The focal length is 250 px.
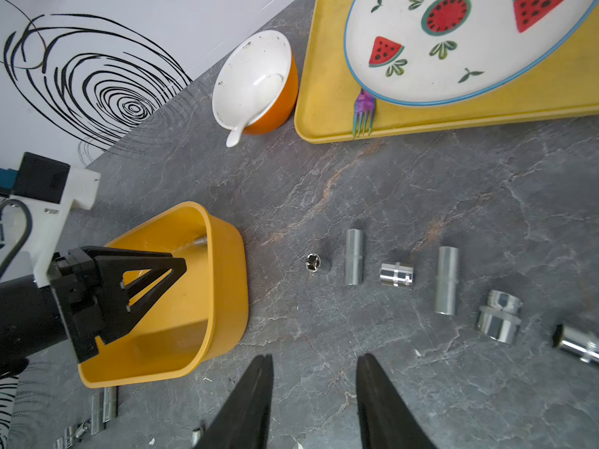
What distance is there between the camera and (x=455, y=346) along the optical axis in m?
0.183

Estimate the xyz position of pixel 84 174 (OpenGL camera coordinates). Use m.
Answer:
(-0.174, 0.038, -0.215)

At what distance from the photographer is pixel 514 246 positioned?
6.97 inches

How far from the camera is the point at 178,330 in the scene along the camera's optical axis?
0.339m

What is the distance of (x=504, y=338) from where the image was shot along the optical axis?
0.154 m

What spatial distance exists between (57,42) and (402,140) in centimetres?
56.3

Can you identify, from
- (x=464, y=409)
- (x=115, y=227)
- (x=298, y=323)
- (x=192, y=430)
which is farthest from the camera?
(x=115, y=227)

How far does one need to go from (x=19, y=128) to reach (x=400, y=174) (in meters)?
0.773

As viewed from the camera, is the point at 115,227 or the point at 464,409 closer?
the point at 464,409

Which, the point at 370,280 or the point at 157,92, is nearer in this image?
the point at 370,280

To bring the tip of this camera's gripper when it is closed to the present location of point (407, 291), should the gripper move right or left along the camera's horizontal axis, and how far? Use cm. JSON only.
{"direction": "right", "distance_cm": 8.6}

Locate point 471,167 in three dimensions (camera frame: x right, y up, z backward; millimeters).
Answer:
(145, 44, -203)

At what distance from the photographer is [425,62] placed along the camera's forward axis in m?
0.232

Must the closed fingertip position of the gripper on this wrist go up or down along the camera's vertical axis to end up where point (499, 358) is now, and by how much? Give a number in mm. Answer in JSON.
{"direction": "down", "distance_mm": 37}

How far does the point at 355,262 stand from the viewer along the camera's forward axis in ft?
0.736

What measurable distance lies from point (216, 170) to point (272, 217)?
0.439 ft

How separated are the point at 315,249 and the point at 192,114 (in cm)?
33.8

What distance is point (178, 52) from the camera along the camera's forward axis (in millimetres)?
455

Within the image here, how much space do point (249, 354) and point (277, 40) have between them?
0.331 metres

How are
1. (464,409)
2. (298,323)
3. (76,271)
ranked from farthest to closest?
1. (298,323)
2. (76,271)
3. (464,409)

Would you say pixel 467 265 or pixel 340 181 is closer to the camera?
pixel 467 265

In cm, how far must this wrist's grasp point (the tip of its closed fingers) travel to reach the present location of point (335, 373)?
15.3

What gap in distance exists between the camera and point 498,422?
0.533 feet

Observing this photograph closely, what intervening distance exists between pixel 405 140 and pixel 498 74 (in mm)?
81

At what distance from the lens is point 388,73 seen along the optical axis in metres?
0.250

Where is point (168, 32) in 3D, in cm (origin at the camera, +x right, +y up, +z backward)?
(-21.5, 29.7, -42.8)

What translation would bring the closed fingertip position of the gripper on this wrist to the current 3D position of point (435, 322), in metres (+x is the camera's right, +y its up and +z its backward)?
(0.102, -0.022, -0.099)
